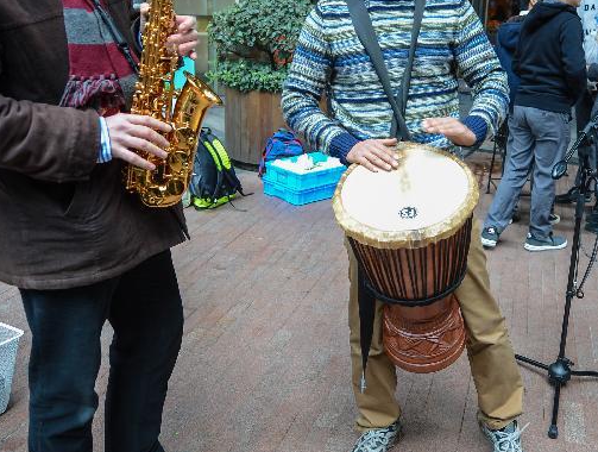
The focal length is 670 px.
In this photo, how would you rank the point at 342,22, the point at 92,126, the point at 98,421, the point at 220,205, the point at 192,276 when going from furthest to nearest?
the point at 220,205 → the point at 192,276 → the point at 98,421 → the point at 342,22 → the point at 92,126

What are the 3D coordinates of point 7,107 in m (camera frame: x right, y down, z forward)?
(-0.75, -0.31, 1.76)

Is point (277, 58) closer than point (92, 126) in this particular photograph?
No

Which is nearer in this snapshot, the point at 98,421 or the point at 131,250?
the point at 131,250

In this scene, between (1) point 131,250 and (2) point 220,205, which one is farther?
(2) point 220,205

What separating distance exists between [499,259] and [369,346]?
265 cm

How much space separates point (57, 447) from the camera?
7.30ft

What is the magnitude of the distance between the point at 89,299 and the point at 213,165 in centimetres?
383

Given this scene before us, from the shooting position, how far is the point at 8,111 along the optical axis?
1752mm

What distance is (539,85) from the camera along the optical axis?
4.87 metres

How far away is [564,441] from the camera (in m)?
2.96

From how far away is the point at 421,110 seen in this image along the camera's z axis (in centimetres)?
245

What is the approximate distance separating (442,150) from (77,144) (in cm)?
121

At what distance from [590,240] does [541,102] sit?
133 centimetres

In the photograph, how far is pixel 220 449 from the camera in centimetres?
293

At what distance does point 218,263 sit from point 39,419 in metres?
2.62

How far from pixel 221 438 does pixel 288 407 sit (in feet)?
1.18

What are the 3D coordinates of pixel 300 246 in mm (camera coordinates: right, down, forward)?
(12, 151, 5111)

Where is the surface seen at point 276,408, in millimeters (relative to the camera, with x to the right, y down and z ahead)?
(-101, 842, 3205)

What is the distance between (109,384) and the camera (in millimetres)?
2533

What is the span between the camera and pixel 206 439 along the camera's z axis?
300 cm

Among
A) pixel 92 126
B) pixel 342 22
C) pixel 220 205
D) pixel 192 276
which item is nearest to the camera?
pixel 92 126

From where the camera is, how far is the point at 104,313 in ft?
7.16
